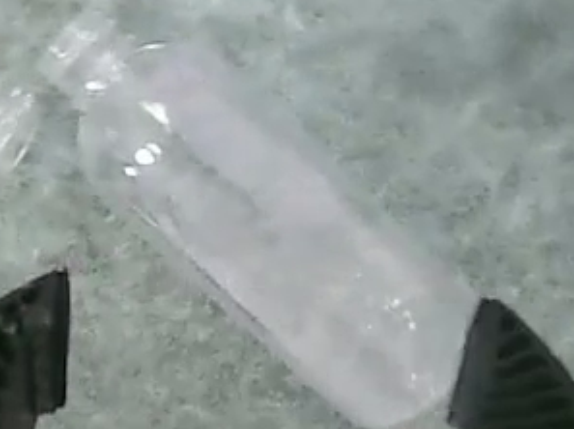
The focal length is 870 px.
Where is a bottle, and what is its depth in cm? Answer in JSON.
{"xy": [225, 182], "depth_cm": 21.3}
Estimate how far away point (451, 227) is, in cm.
21.7
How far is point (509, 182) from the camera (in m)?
0.212
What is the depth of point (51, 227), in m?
0.218
